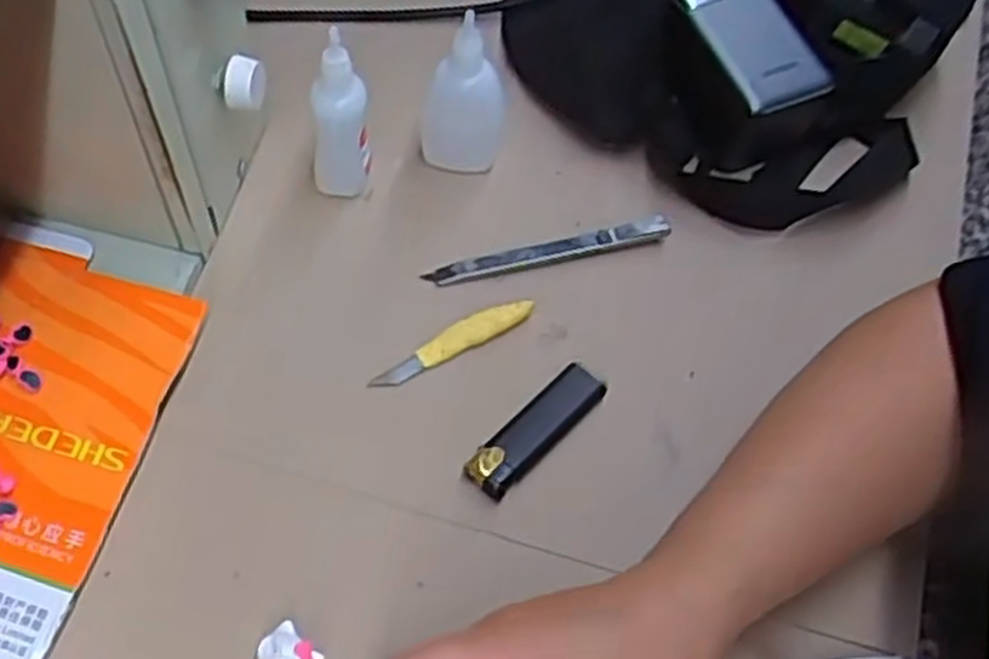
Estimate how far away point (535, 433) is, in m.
0.440
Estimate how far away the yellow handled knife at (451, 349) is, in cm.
47.2
